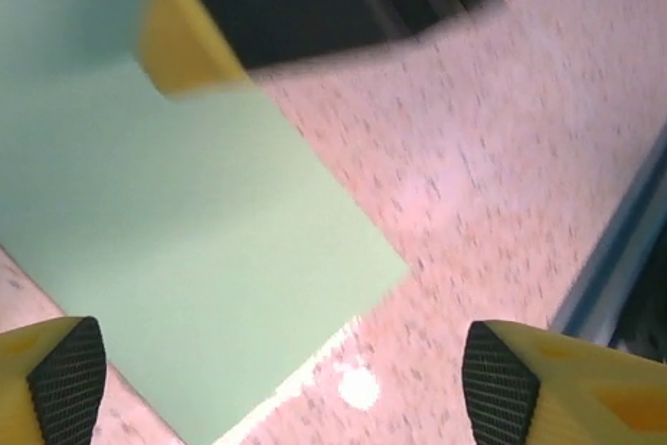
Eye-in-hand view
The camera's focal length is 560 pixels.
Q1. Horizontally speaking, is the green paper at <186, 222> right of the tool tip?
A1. no

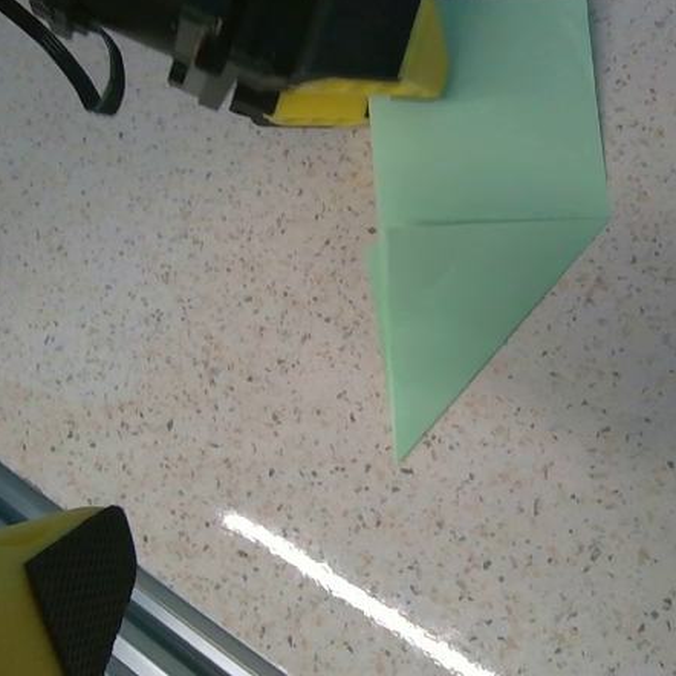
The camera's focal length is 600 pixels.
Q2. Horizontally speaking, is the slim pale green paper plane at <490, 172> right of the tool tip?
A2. yes

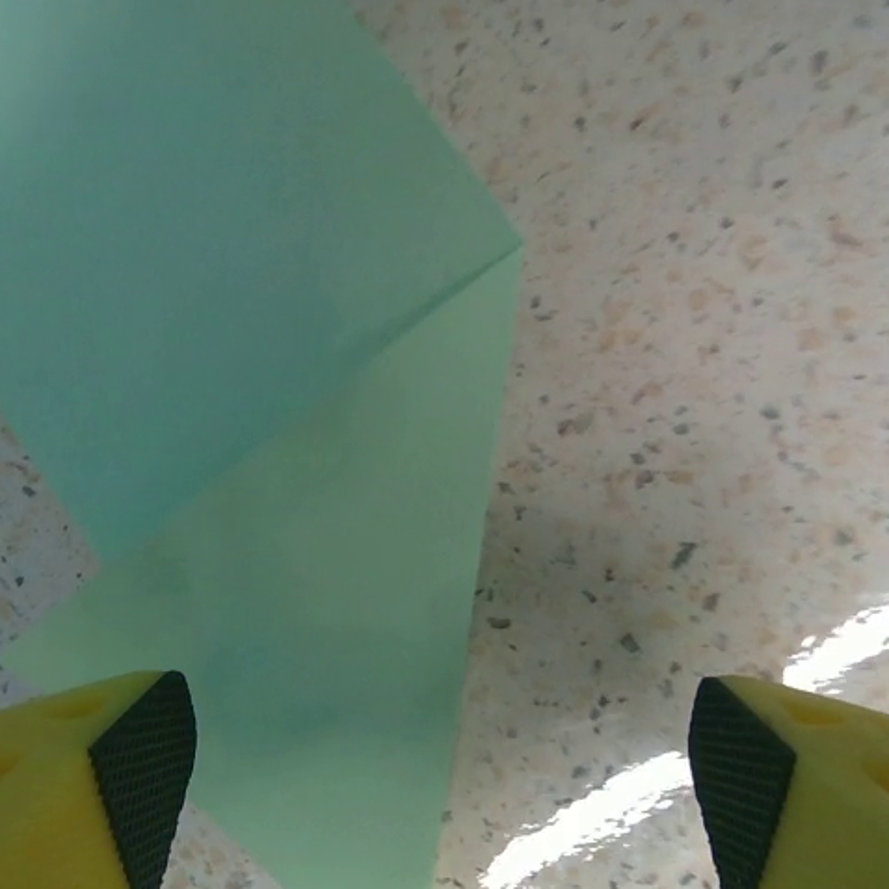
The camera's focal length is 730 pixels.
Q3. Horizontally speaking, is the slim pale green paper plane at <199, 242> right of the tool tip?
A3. no

